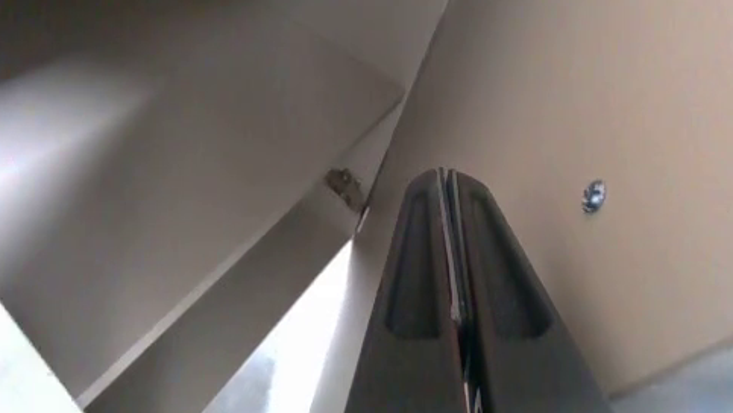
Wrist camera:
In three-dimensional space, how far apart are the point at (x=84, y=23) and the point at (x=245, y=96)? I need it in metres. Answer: 0.141 m
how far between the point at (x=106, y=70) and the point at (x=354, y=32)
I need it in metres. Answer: 0.239 m
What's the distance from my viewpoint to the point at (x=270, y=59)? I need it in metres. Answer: 0.508 m
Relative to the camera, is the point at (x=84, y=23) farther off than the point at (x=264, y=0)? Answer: No
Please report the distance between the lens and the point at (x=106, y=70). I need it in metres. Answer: 0.428 m
